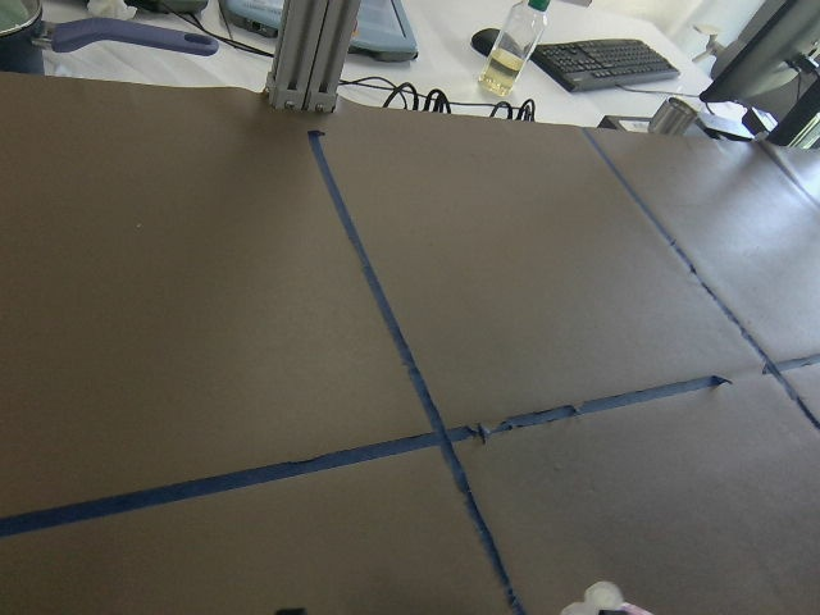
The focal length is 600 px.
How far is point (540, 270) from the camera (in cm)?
57.9
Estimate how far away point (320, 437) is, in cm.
38.8
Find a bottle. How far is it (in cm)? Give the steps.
Pixel: (525, 24)
Edge pixels: (499, 36), (531, 51)
Span in pixels = √((531 - 499)² + (51 - 36)²) = 35 px
Actual span ≈ 5.8 cm
Depth = focal length × actual span / span in pixels = 600 × 5.8 / 35 = 99.4 cm
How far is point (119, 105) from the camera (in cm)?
52.6
